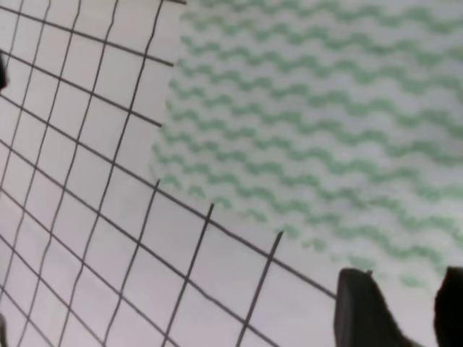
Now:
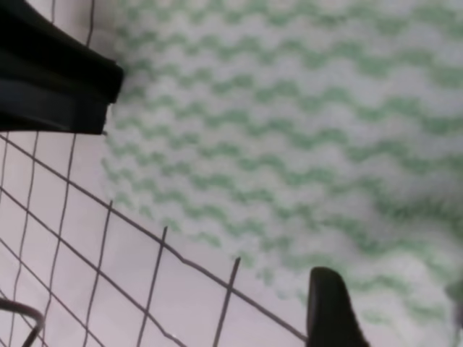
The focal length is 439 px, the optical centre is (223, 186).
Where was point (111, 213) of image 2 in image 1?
[157, 193]
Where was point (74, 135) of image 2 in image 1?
[126, 123]
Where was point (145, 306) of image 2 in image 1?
[185, 274]
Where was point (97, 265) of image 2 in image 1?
[137, 238]
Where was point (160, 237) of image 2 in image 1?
[205, 214]
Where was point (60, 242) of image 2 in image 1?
[99, 217]
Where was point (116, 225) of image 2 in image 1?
[160, 204]
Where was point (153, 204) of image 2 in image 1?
[205, 185]
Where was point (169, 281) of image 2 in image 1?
[212, 251]
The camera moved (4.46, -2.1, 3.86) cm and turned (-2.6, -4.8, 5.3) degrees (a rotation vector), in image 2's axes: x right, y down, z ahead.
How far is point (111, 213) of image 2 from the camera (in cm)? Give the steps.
In image 1: (157, 193)
Lens distortion: small
Without the rotation = (157, 193) rotated by (2.6, 4.8, -5.3) degrees = (194, 177)
Disparity in x = 194 - 111 = 83 px
Pixels from centre = 194 - 223 = -29 px
Depth = (focal length * move right - pixels from centre * move ahead) / disparity = (439 * 4.46 - (-29) * 3.86) / 83 = (1957.94 - (-111.94)) / 83 = 2069.88 / 83 = 24.9 cm
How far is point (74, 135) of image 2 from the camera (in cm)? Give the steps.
In image 1: (126, 123)
Lens distortion: small
Without the rotation = (126, 123) rotated by (2.6, 4.8, -5.3) degrees = (157, 111)
Disparity in x = 157 - 74 = 83 px
Pixels from centre = 157 - 223 = -66 px
Depth = (focal length * move right - pixels from centre * move ahead) / disparity = (439 * 4.46 - (-66) * 3.86) / 83 = (1957.94 - (-254.76)) / 83 = 2212.7 / 83 = 26.7 cm
